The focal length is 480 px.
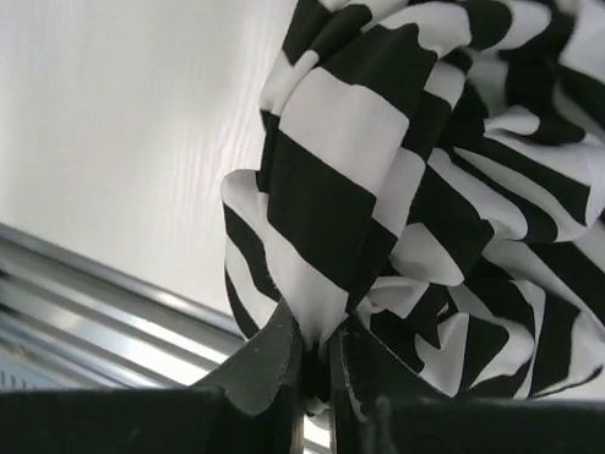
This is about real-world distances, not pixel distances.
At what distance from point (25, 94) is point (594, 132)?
1.096 feet

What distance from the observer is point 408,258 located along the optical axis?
0.521 ft

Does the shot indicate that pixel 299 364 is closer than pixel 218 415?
No

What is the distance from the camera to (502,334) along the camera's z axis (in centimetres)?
18.5

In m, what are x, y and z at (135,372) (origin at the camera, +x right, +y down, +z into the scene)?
(-0.123, 0.108, 0.361)

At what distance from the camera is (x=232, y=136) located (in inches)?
11.00

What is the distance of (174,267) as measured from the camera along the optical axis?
0.321m

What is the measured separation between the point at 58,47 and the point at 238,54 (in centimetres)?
12.3

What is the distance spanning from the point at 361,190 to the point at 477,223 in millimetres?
67

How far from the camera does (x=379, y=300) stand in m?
0.156

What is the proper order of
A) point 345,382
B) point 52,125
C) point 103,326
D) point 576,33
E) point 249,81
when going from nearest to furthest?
point 345,382
point 576,33
point 249,81
point 52,125
point 103,326

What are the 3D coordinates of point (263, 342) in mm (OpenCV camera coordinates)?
(-8, 24, 99)

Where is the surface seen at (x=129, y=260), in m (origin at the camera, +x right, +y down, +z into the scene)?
(-0.117, 0.023, 0.333)

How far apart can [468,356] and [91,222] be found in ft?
0.869

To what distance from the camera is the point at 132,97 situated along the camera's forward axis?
11.61 inches

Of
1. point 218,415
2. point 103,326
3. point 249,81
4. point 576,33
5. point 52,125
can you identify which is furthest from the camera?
point 103,326

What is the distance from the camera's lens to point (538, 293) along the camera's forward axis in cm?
20.2

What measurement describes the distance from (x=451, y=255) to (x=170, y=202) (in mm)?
198

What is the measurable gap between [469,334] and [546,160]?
7.3cm

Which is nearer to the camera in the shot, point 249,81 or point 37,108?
point 249,81

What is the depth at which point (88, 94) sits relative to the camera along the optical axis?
0.305 meters

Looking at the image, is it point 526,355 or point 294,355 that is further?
point 526,355

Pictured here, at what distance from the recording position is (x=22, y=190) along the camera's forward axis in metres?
0.348
